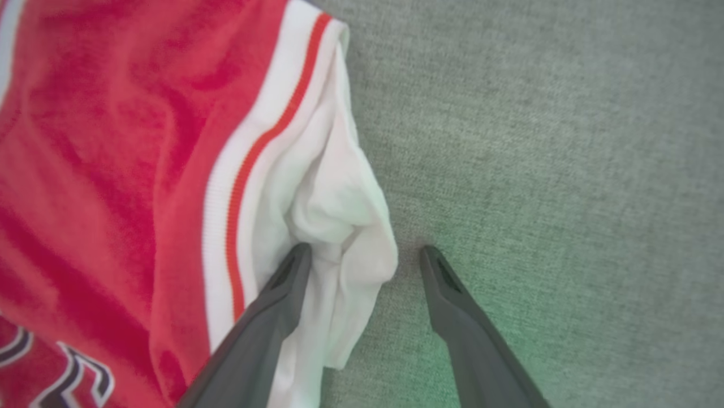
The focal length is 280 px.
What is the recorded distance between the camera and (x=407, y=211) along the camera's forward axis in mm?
90

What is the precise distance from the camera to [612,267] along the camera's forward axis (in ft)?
0.295

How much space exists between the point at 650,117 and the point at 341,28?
102 millimetres

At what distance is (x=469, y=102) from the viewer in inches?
3.41

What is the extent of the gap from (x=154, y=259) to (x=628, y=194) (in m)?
0.155

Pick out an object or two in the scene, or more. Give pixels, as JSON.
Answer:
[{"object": "bunched white sleeve", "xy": [340, 209]}]

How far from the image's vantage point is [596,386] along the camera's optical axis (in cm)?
9.4

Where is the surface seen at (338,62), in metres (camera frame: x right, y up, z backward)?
(-0.006, 0.040, -0.079)

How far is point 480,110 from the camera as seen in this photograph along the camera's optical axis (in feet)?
0.284

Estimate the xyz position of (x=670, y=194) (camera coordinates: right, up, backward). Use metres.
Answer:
(0.103, 0.003, -0.088)

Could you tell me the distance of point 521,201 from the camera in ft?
0.291

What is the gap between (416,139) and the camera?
8.8 cm

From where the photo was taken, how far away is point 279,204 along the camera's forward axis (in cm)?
8.2

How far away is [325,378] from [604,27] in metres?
0.148

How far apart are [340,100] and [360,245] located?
0.043 m
